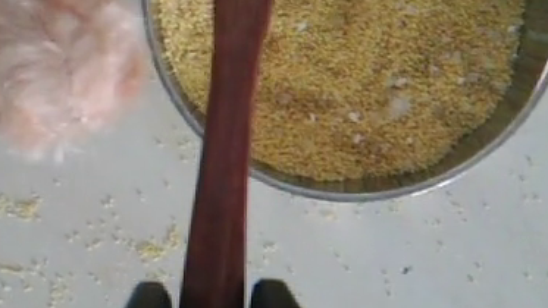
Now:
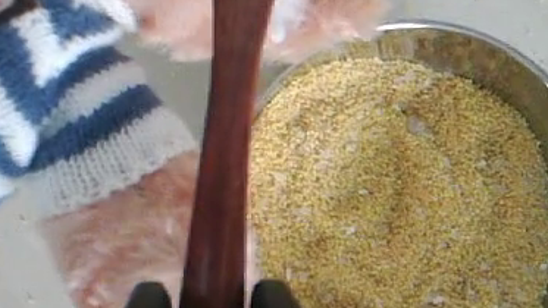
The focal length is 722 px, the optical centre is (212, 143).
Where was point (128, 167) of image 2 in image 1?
out of view
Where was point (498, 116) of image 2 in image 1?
out of view
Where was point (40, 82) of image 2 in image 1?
out of view
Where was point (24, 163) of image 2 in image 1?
out of view
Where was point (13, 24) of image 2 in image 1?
out of view
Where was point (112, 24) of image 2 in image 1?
out of view
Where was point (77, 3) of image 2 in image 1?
out of view
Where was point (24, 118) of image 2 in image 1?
out of view
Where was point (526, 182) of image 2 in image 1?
out of view
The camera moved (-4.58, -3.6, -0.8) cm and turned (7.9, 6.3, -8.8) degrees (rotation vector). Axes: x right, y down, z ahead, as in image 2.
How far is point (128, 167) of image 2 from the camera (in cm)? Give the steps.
Match in image 1: out of view, so can't triangulate
Estimated depth ≈ 17.7 cm
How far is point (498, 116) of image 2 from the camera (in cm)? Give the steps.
Match in image 1: out of view, so can't triangulate
Estimated depth ≈ 27.6 cm
